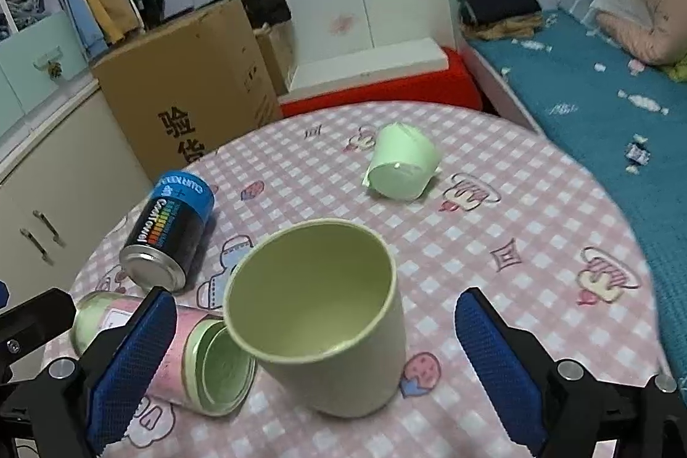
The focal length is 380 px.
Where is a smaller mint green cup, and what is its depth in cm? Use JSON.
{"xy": [403, 160], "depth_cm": 31.1}
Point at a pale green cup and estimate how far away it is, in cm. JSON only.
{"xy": [326, 318], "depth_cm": 21.3}
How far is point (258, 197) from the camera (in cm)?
41.1
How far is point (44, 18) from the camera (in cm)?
98.8
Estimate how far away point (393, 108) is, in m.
0.481
